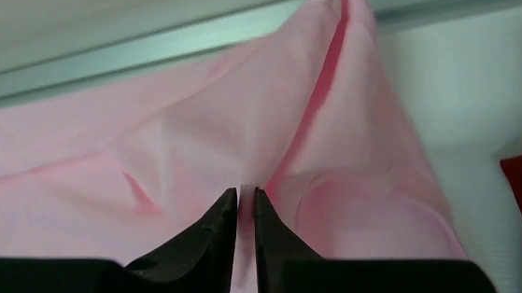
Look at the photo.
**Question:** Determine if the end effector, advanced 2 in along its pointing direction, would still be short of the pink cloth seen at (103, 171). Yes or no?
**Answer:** Yes.

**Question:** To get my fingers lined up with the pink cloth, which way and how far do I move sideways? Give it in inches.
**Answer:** Left 4.5 in.

